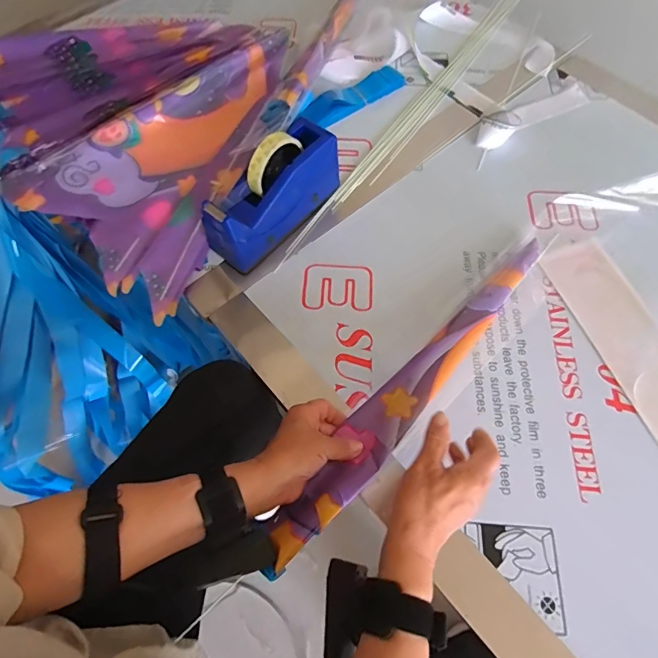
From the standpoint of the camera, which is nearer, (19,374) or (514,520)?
(514,520)

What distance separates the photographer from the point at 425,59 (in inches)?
30.28

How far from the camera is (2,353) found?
29.84 inches

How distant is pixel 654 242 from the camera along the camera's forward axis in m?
0.599

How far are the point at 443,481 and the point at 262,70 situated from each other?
0.660 meters

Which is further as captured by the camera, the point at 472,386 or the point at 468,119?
the point at 468,119

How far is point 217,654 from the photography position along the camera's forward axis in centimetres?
77.5

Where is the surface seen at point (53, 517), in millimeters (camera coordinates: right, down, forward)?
(-198, 136, 316)

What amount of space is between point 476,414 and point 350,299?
21.1cm

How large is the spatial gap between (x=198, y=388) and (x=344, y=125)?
0.474 metres

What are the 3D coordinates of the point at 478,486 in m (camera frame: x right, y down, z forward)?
(0.120, 0.127, 0.355)

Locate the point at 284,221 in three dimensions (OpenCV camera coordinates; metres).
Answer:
(-0.061, -0.145, 0.594)

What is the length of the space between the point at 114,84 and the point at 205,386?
1.934 ft

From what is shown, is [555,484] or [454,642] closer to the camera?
[555,484]

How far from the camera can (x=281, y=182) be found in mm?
553

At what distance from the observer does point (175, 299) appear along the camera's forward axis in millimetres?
575

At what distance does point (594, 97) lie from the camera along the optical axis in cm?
72.1

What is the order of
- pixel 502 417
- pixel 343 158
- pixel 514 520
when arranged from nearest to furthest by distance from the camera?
1. pixel 514 520
2. pixel 502 417
3. pixel 343 158

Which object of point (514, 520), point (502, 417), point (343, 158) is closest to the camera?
point (514, 520)

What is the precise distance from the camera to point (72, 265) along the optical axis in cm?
78.0

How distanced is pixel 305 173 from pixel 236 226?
0.121m

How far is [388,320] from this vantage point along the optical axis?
0.562 metres

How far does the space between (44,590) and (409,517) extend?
10.30 inches
